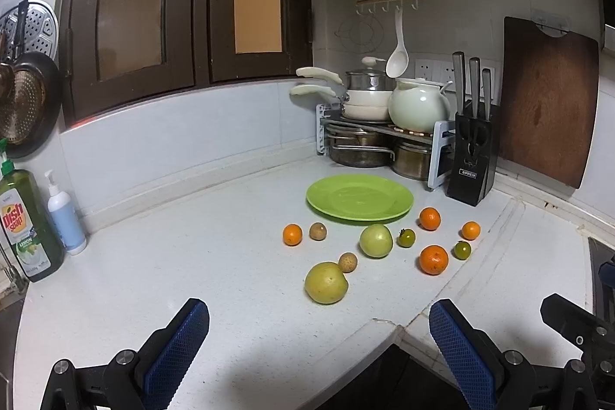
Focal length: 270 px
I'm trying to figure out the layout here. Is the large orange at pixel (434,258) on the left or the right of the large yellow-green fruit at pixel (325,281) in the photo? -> right
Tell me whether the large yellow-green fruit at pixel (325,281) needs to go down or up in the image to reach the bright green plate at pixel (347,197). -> up
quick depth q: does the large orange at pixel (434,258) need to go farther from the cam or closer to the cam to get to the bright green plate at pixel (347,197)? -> farther
